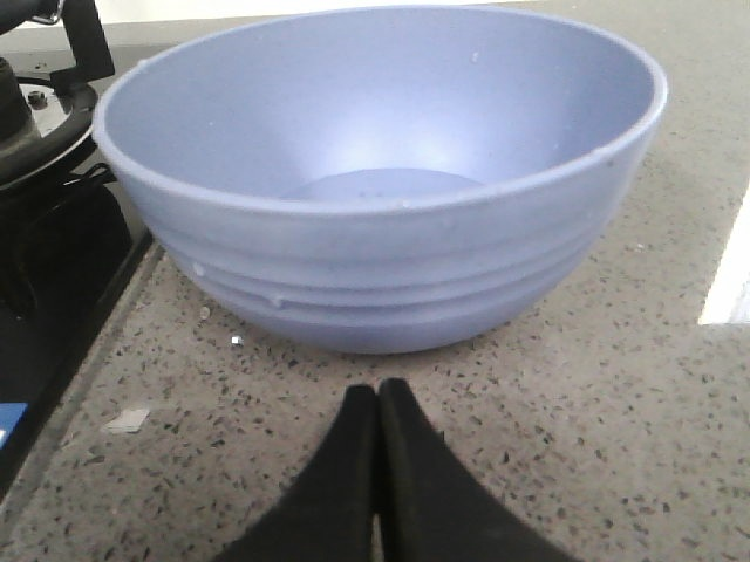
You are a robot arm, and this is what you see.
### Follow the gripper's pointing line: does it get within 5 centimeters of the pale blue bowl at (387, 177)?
Yes

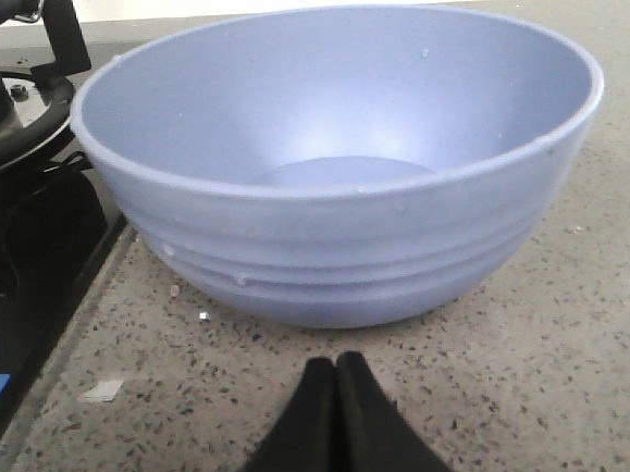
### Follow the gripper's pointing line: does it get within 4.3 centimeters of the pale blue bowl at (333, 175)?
Yes

